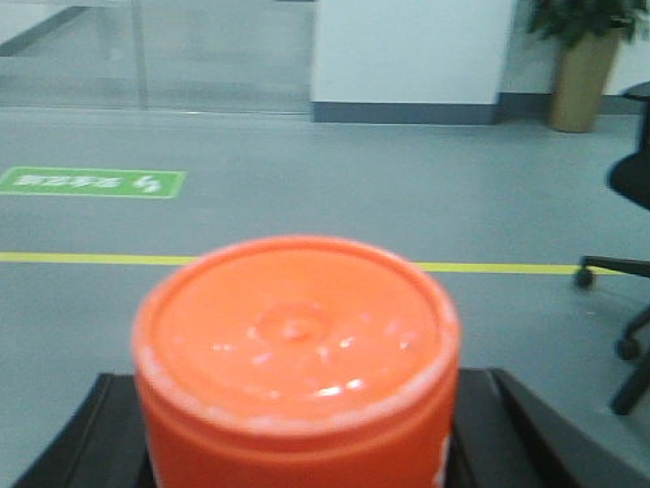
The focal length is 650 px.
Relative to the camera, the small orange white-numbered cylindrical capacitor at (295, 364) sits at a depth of 8 cm.
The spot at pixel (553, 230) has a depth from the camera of 247 cm.
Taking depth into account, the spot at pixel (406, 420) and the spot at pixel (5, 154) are 330 cm apart.
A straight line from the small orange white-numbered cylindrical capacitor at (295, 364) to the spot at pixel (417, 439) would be 2 cm long.
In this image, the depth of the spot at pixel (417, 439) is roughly 8 cm.
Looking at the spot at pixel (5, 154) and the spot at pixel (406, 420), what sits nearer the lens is the spot at pixel (406, 420).
